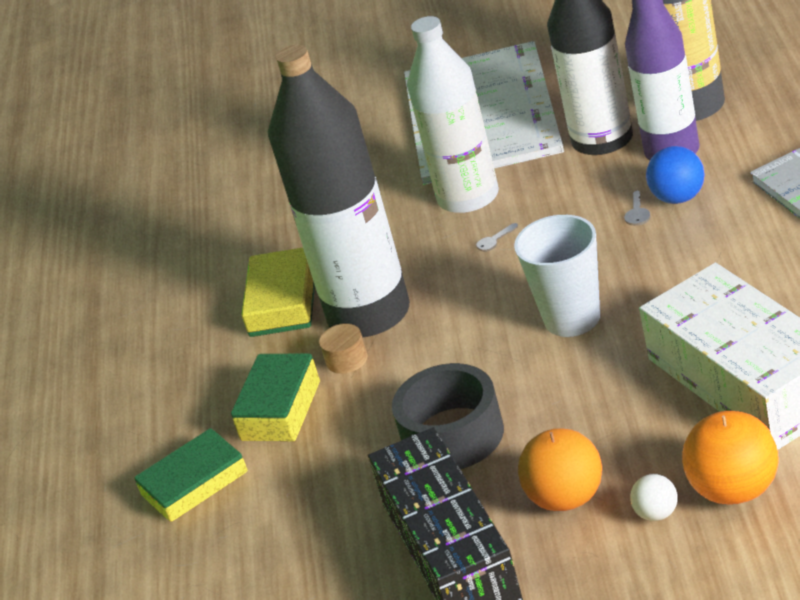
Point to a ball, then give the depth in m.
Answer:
(675, 174), 2.010 m

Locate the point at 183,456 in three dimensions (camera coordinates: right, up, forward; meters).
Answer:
(-0.205, -0.148, 1.871)

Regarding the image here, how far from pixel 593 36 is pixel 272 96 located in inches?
19.50

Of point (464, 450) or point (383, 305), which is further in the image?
point (383, 305)

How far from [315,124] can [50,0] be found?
3.330ft

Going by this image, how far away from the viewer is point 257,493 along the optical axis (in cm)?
184.3

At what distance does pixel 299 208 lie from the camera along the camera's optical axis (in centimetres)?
190.9

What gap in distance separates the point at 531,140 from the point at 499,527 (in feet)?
1.934

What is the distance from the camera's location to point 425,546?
1.645 m

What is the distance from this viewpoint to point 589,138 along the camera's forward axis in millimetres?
2141

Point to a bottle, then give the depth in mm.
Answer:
(449,122), 2054 mm

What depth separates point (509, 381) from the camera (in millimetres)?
1888

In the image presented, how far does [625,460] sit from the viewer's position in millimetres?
1767

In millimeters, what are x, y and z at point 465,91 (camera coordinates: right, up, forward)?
(68, 216, 2045)

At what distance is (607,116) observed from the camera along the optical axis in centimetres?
212.3

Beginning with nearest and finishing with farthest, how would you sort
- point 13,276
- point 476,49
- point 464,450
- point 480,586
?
point 480,586 → point 464,450 → point 13,276 → point 476,49

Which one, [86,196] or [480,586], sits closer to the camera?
[480,586]

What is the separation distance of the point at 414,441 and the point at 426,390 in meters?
0.112

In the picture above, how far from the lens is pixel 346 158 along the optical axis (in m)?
1.872
